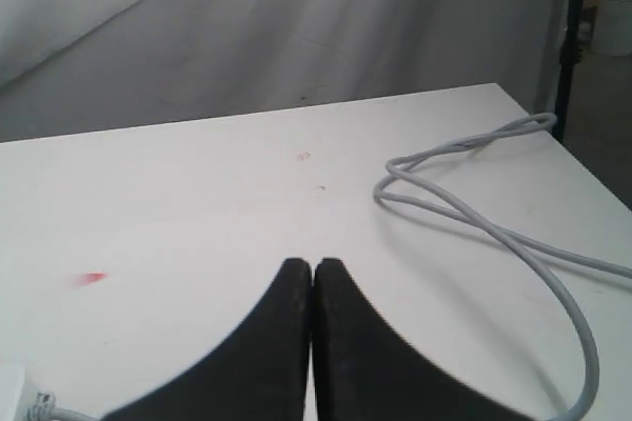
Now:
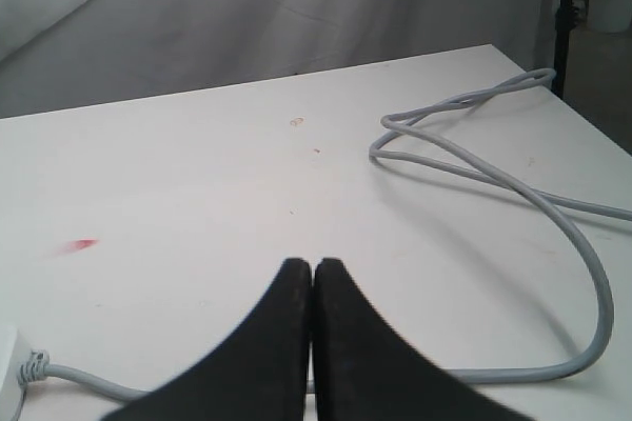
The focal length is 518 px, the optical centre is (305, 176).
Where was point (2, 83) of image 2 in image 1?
[16, 100]
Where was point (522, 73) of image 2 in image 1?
[524, 116]
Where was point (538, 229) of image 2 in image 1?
[534, 281]
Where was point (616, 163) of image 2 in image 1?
[612, 215]
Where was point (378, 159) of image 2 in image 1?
[382, 200]
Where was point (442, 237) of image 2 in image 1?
[441, 285]
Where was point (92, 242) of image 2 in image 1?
[101, 276]
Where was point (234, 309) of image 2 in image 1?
hidden
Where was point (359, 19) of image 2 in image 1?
[367, 47]
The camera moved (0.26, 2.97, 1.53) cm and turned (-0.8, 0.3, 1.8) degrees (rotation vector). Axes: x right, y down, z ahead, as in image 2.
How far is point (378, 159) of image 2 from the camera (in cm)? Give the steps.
Same point in image 1: (382, 200)
Lens distortion: small
With the camera's turn undone = (382, 200) rotated by (0.8, -0.3, -1.8) degrees = (380, 190)
Parallax in y = 190 - 159 = 31 px
Pixels from centre = 190 - 176 = 14 px
Depth = (focal length · move down - pixels from centre · move ahead) / parallax = (518 · 2.97 - 14 · 1.53) / 31 = (1538.46 - 21.42) / 31 = 1517.04 / 31 = 48.9 cm
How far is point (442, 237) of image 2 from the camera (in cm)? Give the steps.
Same point in image 1: (441, 285)
Lens distortion: small
With the camera's turn undone = (441, 285) rotated by (0.8, -0.3, -1.8) degrees = (441, 273)
Parallax in y = 273 - 237 = 36 px
Pixels from centre = 273 - 176 = 97 px
Depth = (focal length · move down - pixels from centre · move ahead) / parallax = (518 · 2.97 - 97 · 1.53) / 36 = (1538.46 - 148.41) / 36 = 1390.05 / 36 = 38.6 cm
